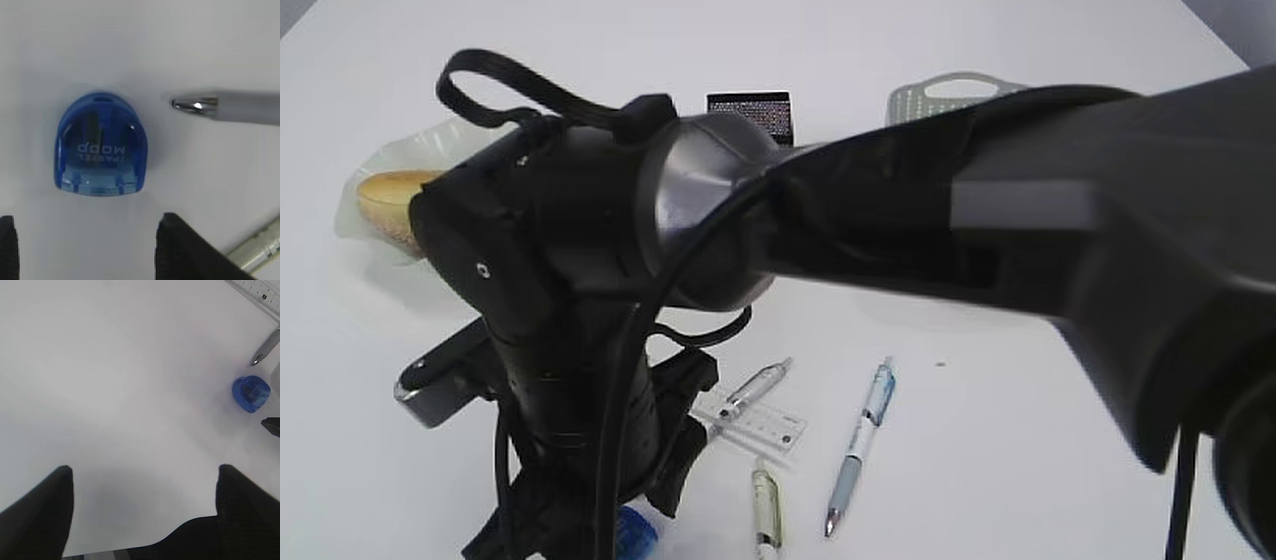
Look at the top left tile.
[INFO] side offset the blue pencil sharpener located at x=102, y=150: right: 7 mm
